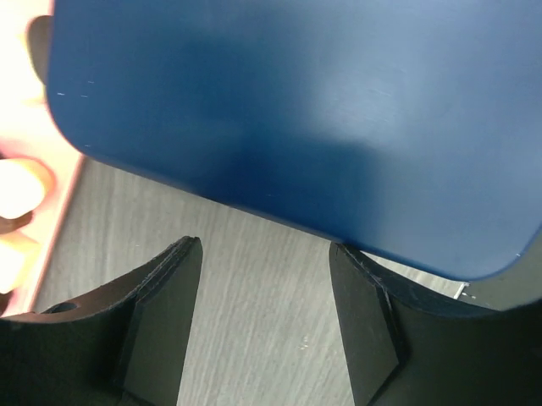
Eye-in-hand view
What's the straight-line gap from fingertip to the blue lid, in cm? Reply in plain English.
The gap is 6.9 cm.
